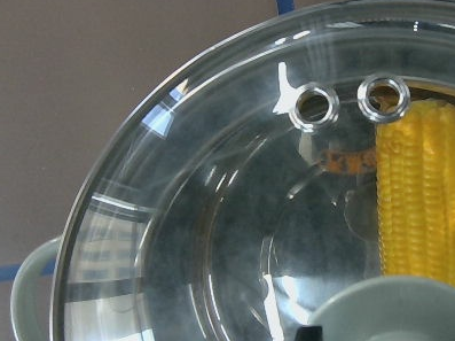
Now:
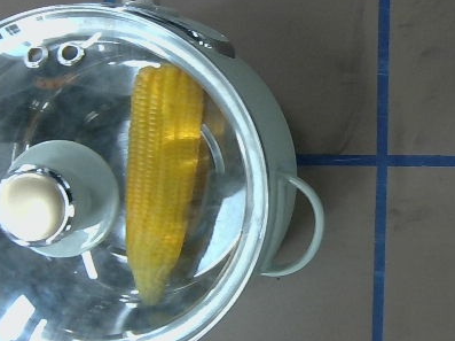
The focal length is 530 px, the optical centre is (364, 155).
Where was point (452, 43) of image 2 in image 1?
out of view
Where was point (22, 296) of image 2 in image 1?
out of view
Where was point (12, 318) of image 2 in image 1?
out of view
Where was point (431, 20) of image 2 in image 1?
out of view
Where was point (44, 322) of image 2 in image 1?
out of view
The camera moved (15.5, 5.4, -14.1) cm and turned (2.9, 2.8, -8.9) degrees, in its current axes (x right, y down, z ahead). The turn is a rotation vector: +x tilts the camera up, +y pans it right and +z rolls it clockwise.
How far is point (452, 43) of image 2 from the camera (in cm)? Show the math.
Match in image 1: out of view, so can't triangulate
Depth by eye ≈ 46.6 cm
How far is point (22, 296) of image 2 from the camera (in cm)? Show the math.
Match in image 1: out of view, so can't triangulate
Depth by eye ≈ 36.1 cm
